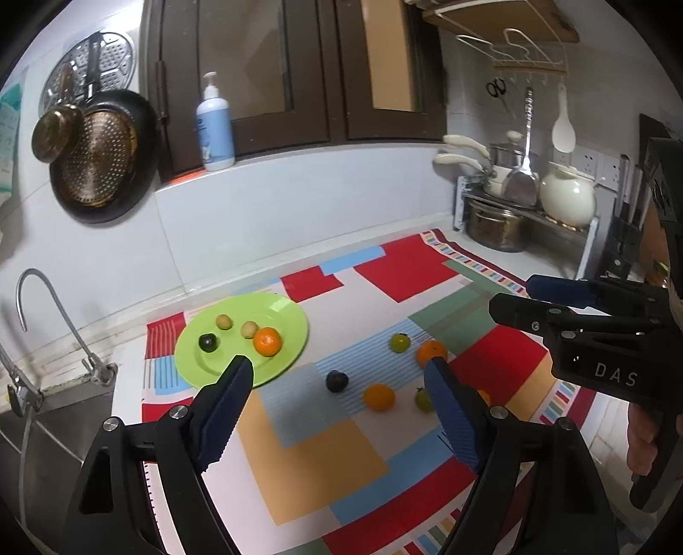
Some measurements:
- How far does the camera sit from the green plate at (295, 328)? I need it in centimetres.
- The depth is 38.4 centimetres.
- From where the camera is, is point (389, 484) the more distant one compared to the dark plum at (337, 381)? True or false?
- False
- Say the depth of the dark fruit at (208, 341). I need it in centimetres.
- Estimated at 35.3 centimetres.
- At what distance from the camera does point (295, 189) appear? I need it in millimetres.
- 461 millimetres, roughly.
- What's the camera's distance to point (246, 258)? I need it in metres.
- The camera is 0.477 metres from point (246, 258).
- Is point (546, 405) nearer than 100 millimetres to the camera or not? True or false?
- False
